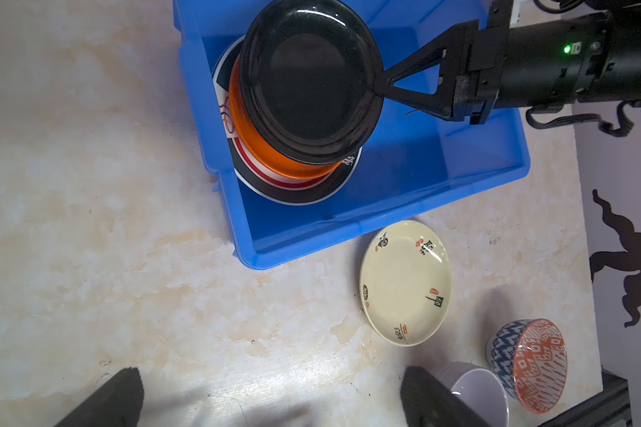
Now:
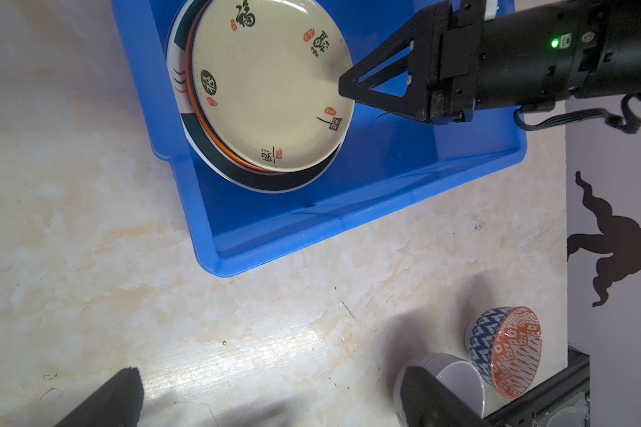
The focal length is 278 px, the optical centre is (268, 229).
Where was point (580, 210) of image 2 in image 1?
[600, 227]
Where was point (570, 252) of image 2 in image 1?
[595, 270]
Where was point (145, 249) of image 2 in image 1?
[187, 253]
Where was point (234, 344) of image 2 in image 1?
[261, 343]
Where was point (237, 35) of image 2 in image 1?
moved
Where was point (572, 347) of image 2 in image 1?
[606, 371]
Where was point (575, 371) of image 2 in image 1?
[613, 396]
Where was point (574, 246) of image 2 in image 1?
[598, 265]
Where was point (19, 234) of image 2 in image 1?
[88, 238]
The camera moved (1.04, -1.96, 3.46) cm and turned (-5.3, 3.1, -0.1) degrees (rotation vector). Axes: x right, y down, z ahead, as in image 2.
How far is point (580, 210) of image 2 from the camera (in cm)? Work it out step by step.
In image 1: (600, 227)
Lens distortion: small
With the camera's turn undone = (600, 227) rotated by (5.3, -3.1, 0.1) degrees = (567, 203)
Parallax in x = 567 − 580 = -13 px
Pixels from centre = 567 − 268 = 299 px
Depth = (focal length × move right − pixels from centre × move ahead) ÷ parallax = (278 × 1.04 − 299 × 3.46) ÷ (-13) = (289.12 − 1034.54) ÷ (-13) = -745.42 ÷ (-13) = 57.3 cm
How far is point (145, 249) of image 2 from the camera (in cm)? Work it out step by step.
In image 1: (187, 253)
Lens distortion: small
With the camera's turn undone = (187, 253) rotated by (5.3, -3.1, 0.1) degrees = (171, 227)
Parallax in x = 171 − 145 = 26 px
Pixels from centre = 171 − 268 = -97 px
Depth = (focal length × move right − pixels from centre × move ahead) ÷ parallax = (278 × 1.04 − (-97) × 3.46) ÷ 26 = (289.12 − (-335.62)) ÷ 26 = 624.74 ÷ 26 = 24.0 cm
